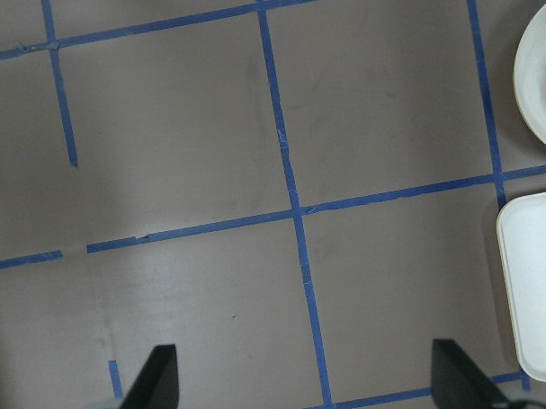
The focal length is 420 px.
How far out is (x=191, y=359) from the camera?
503 mm

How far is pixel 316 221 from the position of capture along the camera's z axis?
490 millimetres

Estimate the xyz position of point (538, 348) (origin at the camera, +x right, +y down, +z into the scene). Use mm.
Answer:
(314, 171, 496)

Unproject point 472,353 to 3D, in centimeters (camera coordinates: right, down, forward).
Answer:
(23.8, 17.8, 50.0)

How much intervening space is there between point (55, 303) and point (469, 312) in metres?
0.49

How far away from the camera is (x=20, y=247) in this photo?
0.49m

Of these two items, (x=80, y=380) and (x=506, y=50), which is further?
(x=80, y=380)

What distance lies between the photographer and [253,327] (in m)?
0.50

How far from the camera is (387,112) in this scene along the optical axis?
48.1 cm

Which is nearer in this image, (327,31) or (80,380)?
(327,31)

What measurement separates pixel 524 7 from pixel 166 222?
47.9cm

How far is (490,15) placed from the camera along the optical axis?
473 mm

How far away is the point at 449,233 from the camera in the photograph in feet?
1.61

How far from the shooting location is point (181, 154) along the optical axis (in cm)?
48.6

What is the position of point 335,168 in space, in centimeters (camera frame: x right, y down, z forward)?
(7.2, -4.2, 48.6)

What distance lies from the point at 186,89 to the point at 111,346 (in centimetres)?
31.8

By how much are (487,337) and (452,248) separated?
4.57 inches

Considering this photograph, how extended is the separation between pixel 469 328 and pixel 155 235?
0.39 metres

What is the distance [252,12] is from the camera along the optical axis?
0.47 metres

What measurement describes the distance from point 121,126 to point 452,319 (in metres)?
0.45
